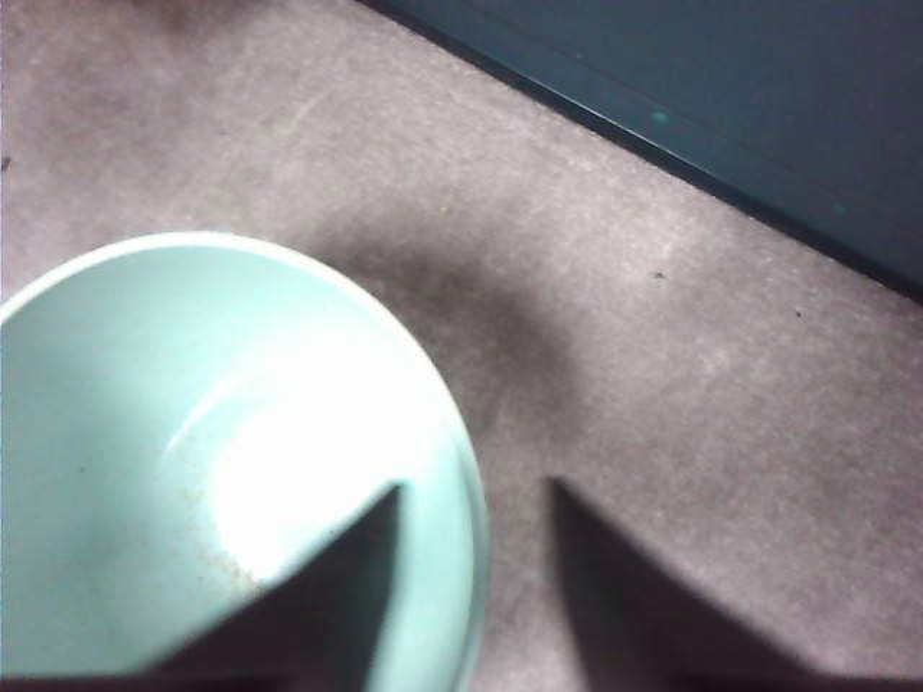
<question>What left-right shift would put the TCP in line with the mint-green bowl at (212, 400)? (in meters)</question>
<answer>Roughly 0.069 m to the left for the mint-green bowl at (212, 400).</answer>
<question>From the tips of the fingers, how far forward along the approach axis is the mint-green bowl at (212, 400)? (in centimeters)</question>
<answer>5.0 cm more.</answer>
